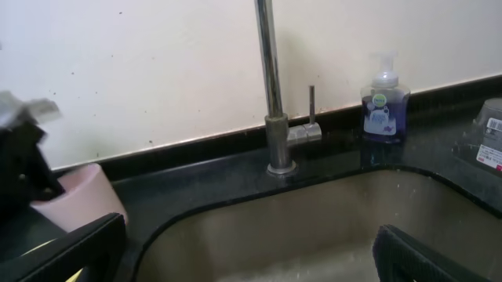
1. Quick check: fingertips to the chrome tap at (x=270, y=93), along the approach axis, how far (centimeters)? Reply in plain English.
Moving straight along its axis, the tool tip reaches the level of the chrome tap at (x=270, y=93) after 32.3 centimeters.
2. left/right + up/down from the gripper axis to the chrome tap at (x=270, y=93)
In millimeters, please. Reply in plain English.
The sideways and vertical offset from the gripper's axis to the chrome tap at (x=270, y=93) is 25 millimeters to the right and 46 millimeters down.
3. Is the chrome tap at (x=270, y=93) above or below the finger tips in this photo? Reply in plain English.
The chrome tap at (x=270, y=93) appears above the finger tips in the photo.
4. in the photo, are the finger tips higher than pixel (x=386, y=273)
Yes.
